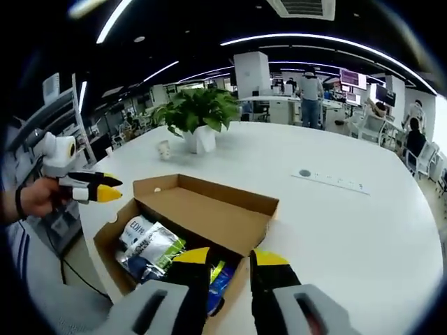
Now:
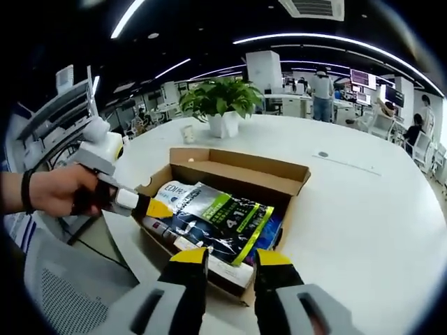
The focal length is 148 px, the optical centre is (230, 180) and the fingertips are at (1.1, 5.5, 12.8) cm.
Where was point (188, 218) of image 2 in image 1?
[145, 264]
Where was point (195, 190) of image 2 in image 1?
[153, 232]
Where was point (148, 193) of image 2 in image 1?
[114, 231]
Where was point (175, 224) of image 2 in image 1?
[134, 269]
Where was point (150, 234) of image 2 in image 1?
[121, 269]
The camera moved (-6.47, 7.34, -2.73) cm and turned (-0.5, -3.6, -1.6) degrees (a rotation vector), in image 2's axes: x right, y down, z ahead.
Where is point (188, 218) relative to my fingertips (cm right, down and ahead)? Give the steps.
Same point in image 1: (145, 264)
Lens distortion: too large to triangulate
Estimated depth: about 21.8 cm
Right of the camera: about -6.4 cm
Down from the camera: about 5.8 cm
Offset = (right, down, depth) - fingertips = (-6.4, 5.8, 21.8) - (1.1, 5.5, 12.8) = (-7.5, 0.3, 9.0) cm
Is that point where the fingertips would close? no
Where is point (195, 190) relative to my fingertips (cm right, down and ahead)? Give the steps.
Same point in image 1: (153, 232)
Lens distortion: too large to triangulate
Estimated depth: about 27.5 cm
Right of the camera = (x - centre x) * depth / focal length = (195 - 230) * 27.5 / 148 = -6.5 cm
Down from the camera = (y - centre y) * depth / focal length = (190 - 180) * 27.5 / 148 = 1.9 cm
Offset = (right, down, depth) - fingertips = (-6.5, 1.9, 27.5) - (1.1, 5.5, 12.8) = (-7.6, -3.6, 14.7) cm
Is that point where the fingertips would close? no
